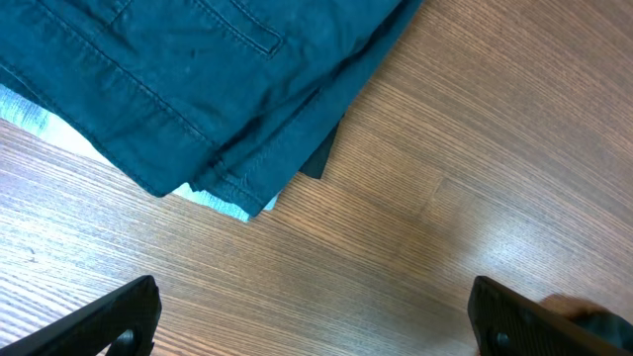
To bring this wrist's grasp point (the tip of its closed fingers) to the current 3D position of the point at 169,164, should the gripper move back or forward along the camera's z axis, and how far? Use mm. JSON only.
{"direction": "forward", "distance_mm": 66}

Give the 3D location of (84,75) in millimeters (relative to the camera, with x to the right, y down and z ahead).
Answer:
(-115, -51, 156)

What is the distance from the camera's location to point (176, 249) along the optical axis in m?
0.252

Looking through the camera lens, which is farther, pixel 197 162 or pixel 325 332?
pixel 325 332

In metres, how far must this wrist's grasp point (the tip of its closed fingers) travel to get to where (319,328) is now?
0.216

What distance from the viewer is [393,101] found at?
0.258 meters

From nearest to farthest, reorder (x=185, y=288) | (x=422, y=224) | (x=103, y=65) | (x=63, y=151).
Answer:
(x=103, y=65), (x=63, y=151), (x=185, y=288), (x=422, y=224)

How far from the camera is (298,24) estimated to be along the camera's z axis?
0.548ft

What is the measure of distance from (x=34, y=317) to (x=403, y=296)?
300mm

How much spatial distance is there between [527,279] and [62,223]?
16.10 inches

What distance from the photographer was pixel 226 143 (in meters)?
0.177

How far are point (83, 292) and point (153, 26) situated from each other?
21.1 cm

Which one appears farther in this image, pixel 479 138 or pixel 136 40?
pixel 479 138

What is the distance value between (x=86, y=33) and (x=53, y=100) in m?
0.037

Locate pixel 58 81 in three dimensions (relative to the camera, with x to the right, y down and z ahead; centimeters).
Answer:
(-12.7, -4.8, 15.6)

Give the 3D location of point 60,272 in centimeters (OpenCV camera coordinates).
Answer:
(-19.5, 7.1, 24.1)

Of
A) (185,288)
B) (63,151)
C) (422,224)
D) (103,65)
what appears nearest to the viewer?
(103,65)

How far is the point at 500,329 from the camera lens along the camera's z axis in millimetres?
80

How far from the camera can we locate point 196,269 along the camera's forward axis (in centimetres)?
25.8

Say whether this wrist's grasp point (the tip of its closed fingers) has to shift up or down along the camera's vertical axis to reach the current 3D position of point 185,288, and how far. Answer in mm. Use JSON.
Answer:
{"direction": "down", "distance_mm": 55}

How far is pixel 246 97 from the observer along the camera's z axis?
0.531ft

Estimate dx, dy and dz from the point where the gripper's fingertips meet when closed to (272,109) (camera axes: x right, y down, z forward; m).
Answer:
(-0.024, -0.073, 0.084)

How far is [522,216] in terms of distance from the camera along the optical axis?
29.9 centimetres

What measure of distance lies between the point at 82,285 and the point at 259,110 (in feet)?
0.679

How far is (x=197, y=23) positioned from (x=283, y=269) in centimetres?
19.2

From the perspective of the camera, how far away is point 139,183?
0.160 metres

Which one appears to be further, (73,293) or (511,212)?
(511,212)
